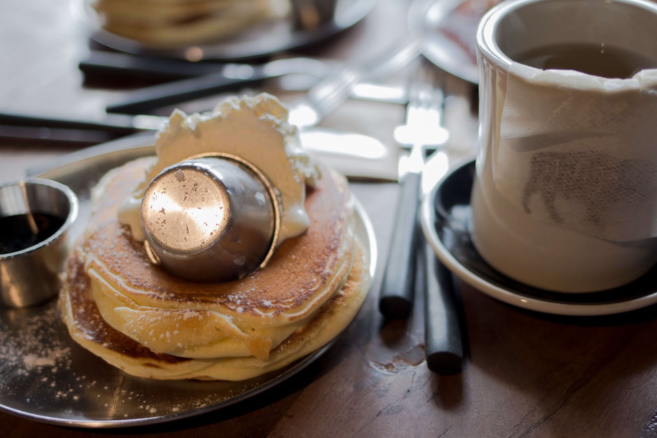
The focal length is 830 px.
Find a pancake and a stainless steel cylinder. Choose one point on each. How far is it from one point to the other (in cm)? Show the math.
Pancake: at (212, 313), depth ≈ 32.2 cm
Stainless steel cylinder: at (208, 219), depth ≈ 32.3 cm
Gap in the image plane ≈ 3.6 cm
Depth gap = 32.3 - 32.2 = 0.1 cm
Total distance = √(gap in the image plane² + depth gap²) = √(3.6² + 0.1²) = 3.6 cm
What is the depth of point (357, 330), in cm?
36.2
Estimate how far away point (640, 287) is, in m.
0.346
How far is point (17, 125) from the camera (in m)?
0.487
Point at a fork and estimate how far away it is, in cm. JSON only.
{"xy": [410, 191], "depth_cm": 41.4}
